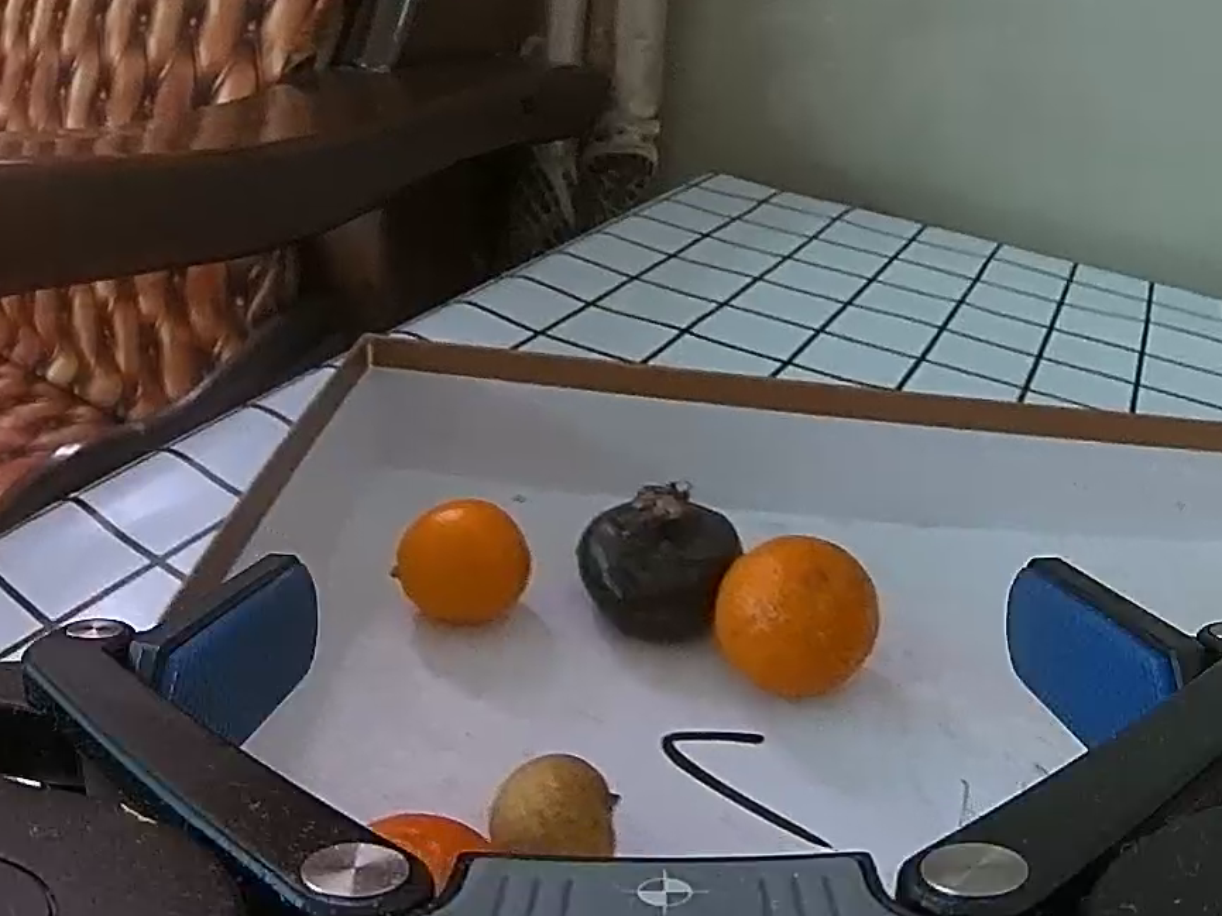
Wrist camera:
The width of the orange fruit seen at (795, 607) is 1.5 inches.
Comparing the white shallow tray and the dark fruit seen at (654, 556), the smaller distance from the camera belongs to the dark fruit.
